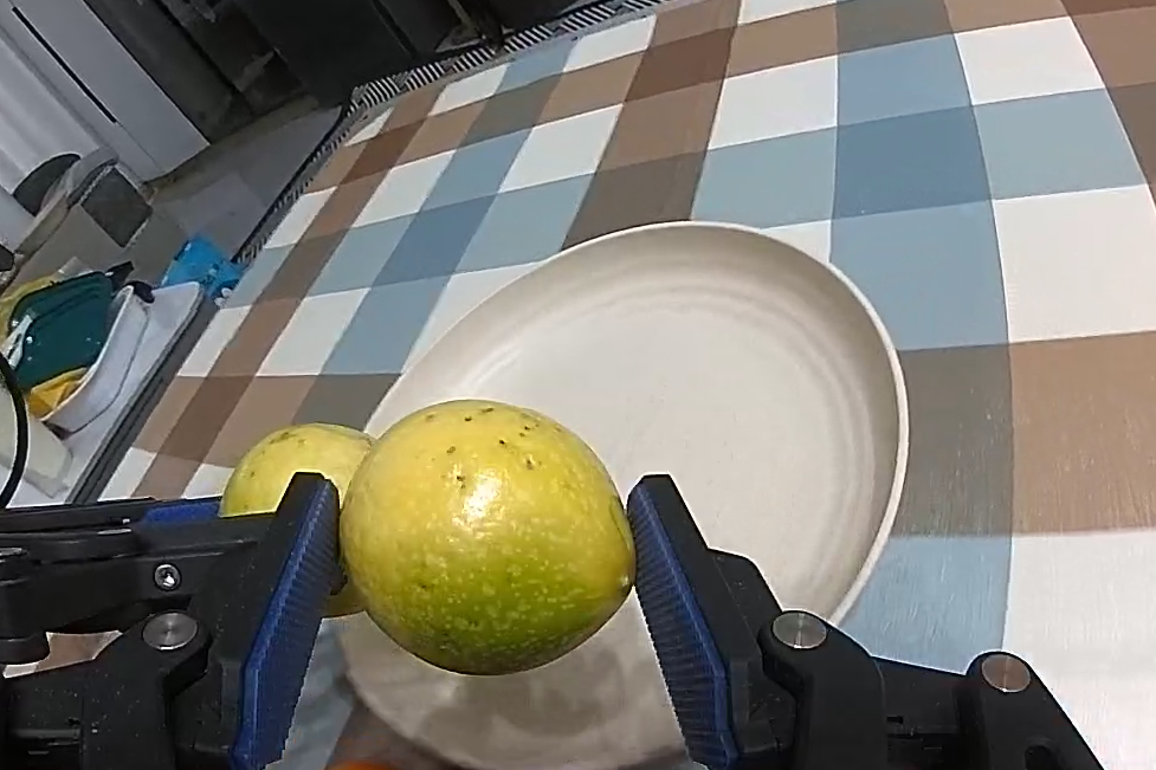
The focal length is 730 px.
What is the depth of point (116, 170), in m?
1.857
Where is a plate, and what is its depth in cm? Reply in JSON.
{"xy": [714, 357], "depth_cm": 24.0}
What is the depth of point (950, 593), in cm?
14.7
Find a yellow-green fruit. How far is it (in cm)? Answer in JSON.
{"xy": [483, 523], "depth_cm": 10.3}
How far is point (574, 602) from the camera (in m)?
0.102
